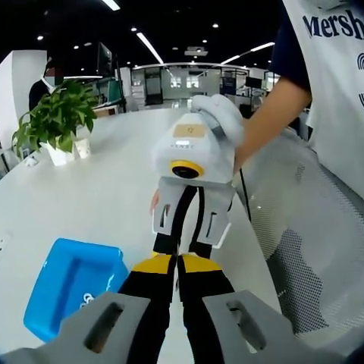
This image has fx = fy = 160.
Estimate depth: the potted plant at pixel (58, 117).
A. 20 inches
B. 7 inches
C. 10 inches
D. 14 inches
D. 14 inches
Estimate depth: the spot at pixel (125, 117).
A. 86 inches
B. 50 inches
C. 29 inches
B. 50 inches
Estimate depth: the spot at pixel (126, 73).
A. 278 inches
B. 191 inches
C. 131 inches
B. 191 inches
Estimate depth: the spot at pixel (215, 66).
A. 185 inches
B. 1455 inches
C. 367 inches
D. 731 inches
A. 185 inches
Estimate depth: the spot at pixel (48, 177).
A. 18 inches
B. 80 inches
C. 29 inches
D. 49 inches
A. 18 inches
